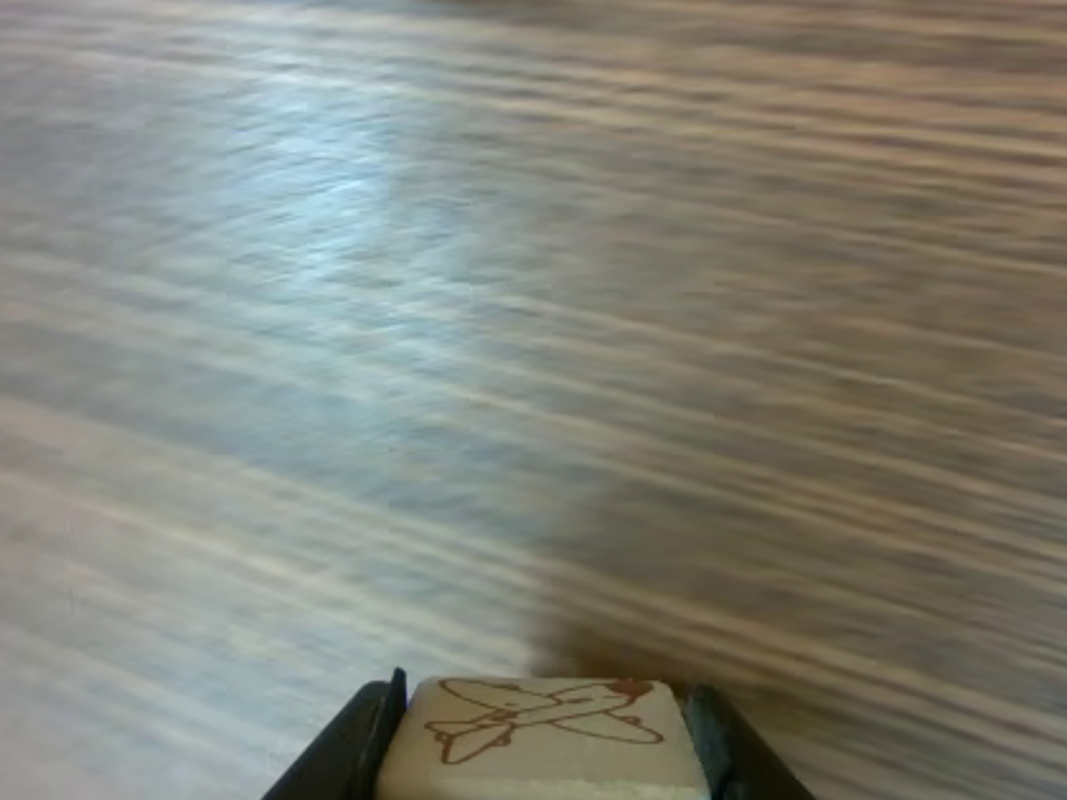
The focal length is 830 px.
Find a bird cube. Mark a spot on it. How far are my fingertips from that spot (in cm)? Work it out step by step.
Where the fingertips would meet: at (541, 724), depth ≈ 9.5 cm
Bird cube: at (542, 788), depth ≈ 7.0 cm
Forward = object depth - fingertip depth = 7.0 - 9.5 = -2.5 cm
Right of the fingertips ≈ 0.0 cm
Down from the fingertips ≈ -0.3 cm
Straight-line distance = √(forward² + right² + down²) = √((-2.5)² + 0.0² + (-0.3)²) = 2.5 cm
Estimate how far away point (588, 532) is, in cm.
10.5
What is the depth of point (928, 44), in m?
0.09
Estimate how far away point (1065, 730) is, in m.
0.09
